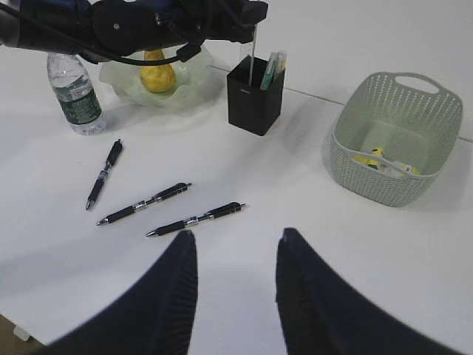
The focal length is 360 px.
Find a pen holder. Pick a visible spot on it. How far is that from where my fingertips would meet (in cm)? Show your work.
Where the fingertips would meet: at (234, 239), depth ≈ 12.1 cm
Pen holder: at (253, 106), depth ≈ 60.2 cm
Ahead = object depth - fingertip depth = 60.2 - 12.1 = 48.1 cm
Right of the fingertips ≈ 2.8 cm
Down from the fingertips ≈ -11.9 cm
Straight-line distance = √(ahead² + right² + down²) = √(48.1² + 2.8² + (-11.9)²) = 49.6 cm
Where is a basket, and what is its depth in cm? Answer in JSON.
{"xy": [406, 121], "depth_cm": 63.3}
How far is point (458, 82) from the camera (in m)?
0.721
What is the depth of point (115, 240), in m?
0.511
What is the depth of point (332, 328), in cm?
6.7
